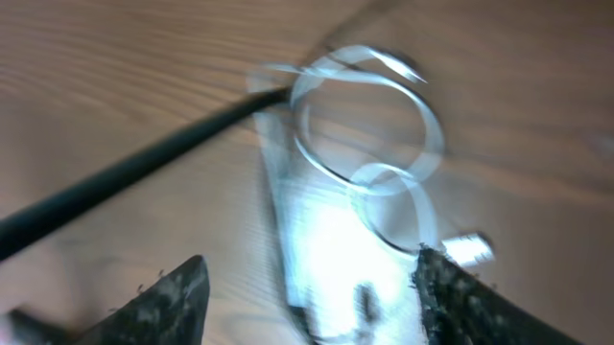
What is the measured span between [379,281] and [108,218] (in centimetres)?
34.0

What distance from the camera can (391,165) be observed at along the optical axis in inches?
9.57

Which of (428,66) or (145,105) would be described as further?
(145,105)

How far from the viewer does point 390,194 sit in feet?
0.818

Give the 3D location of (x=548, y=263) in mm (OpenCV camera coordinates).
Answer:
(174, 66, 219)

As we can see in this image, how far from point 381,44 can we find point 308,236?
0.568 ft

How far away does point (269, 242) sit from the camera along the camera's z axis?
0.308 metres

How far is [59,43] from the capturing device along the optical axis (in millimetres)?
348

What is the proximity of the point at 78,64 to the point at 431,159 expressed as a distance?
382 mm

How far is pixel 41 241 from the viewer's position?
473 mm

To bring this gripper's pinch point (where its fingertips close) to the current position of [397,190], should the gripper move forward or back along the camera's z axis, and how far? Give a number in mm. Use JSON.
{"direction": "forward", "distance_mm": 152}

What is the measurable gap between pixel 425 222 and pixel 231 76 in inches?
8.09

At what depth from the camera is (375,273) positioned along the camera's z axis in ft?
0.894

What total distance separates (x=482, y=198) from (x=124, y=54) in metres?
0.355

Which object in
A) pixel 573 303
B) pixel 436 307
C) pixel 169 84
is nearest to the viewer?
pixel 436 307

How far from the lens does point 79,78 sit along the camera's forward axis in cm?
35.0

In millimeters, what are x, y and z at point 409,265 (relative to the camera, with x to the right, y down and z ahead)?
(88, 79, 259)

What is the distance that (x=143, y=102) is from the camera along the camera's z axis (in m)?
0.323

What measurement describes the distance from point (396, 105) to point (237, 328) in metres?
0.300

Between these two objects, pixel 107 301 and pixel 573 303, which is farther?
pixel 107 301

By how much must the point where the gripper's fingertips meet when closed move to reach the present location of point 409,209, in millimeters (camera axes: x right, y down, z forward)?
(84, -4, 152)

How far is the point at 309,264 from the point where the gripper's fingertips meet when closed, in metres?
0.209

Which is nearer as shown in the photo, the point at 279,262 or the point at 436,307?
the point at 436,307

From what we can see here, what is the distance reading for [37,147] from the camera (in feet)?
1.357

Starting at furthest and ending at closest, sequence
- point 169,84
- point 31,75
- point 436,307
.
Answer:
point 31,75 → point 169,84 → point 436,307

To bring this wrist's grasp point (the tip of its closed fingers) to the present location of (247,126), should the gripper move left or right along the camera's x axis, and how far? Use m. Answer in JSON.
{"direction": "left", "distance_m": 0.051}

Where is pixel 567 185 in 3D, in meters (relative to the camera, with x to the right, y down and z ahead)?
(0.174, 0.010, 0.203)
